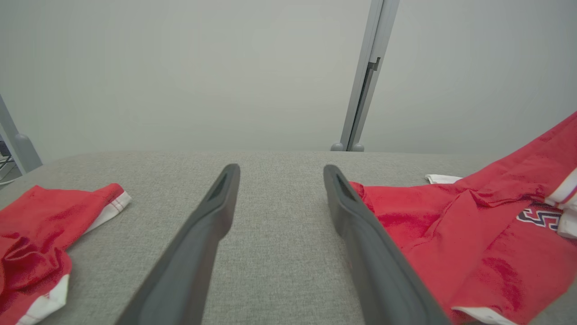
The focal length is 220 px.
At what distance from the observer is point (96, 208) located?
0.682ft

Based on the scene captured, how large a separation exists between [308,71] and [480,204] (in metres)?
0.473

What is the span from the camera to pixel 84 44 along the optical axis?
503 mm

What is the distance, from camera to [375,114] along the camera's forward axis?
0.665 m

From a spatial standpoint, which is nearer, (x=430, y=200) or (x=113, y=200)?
(x=113, y=200)

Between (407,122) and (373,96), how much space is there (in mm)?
152

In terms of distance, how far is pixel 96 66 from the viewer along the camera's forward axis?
531 mm

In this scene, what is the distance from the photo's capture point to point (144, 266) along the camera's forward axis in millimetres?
181

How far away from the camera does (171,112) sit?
61.0 centimetres

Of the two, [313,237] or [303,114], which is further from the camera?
[303,114]

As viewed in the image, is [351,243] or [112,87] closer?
[351,243]

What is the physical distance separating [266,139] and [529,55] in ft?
2.663

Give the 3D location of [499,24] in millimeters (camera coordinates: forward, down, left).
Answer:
(549, -356, -565)

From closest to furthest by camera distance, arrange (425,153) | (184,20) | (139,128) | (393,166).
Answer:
1. (393,166)
2. (184,20)
3. (139,128)
4. (425,153)

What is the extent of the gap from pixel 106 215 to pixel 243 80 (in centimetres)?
45.5

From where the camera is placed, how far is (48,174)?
30.2 centimetres

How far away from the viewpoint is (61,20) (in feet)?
1.549

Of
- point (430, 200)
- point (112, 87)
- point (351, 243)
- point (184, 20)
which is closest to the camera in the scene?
point (351, 243)

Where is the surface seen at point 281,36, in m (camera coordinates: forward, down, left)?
(0.537, -0.298, 0.017)

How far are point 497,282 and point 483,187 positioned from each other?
0.124 metres

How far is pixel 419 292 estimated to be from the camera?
53mm

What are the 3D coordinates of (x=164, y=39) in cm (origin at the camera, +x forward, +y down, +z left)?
(51.6, -28.6, 29.6)

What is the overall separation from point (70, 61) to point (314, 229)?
71.2 cm
